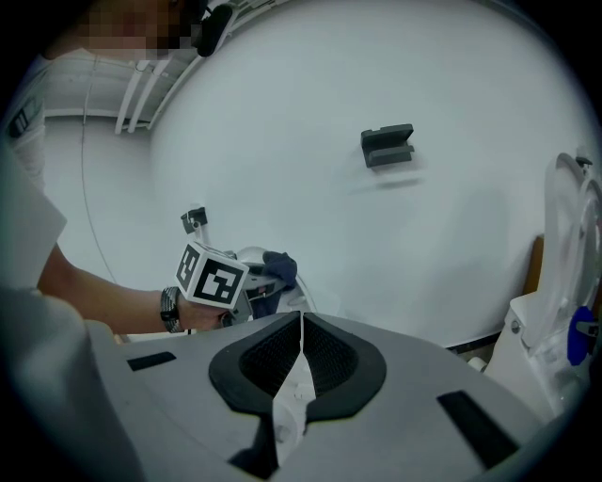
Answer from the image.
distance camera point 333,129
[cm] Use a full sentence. Point 333,129 has a depth from the camera of 45.8cm.
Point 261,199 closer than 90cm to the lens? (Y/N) Y
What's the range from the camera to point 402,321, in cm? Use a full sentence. The z-distance from the camera to point 402,321 is 52.9cm.
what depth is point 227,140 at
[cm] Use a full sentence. Along the camera's viewing axis, point 227,140 is 63.8cm out.
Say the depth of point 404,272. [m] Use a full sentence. Point 404,272 appears at a camera distance of 0.488m.
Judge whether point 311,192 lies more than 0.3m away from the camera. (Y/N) Y
